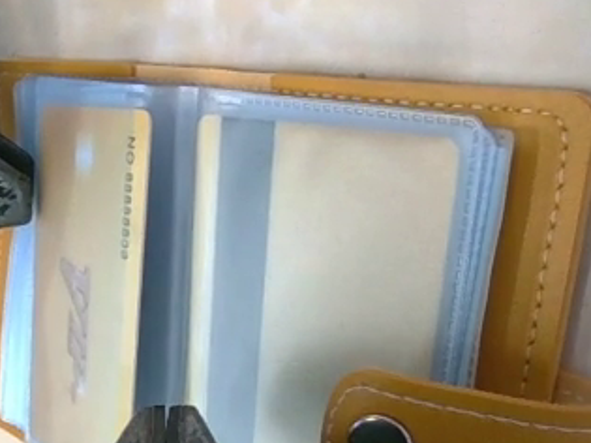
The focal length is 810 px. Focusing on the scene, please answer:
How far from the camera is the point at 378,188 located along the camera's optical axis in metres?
0.136

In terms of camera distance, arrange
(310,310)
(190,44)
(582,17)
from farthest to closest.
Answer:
(190,44) → (310,310) → (582,17)

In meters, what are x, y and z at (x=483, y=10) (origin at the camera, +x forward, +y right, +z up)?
(0.133, 0.028, 0.032)

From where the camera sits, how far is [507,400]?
11.0cm

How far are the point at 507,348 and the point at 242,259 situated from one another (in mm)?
52

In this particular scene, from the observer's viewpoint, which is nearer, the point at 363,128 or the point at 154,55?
the point at 363,128

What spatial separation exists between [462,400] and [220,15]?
0.310 ft

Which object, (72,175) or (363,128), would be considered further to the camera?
(72,175)

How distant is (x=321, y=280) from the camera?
0.470 ft

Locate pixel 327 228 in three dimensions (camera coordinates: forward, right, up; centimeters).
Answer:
(14.2, 0.5, -0.1)

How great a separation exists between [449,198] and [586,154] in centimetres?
2.0

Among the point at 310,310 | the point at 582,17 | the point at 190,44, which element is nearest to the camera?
the point at 582,17

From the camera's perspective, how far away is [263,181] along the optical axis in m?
0.150

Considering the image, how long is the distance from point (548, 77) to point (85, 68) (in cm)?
11.1

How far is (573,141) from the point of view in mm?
121

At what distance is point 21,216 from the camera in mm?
191

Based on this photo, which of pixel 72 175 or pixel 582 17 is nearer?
pixel 582 17

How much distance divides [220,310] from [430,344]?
0.046 m

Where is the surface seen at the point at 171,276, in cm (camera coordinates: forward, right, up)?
(16.9, -2.6, -1.2)

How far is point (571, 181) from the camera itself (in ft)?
0.397

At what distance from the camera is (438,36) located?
0.138m

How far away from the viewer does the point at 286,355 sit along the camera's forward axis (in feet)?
0.489
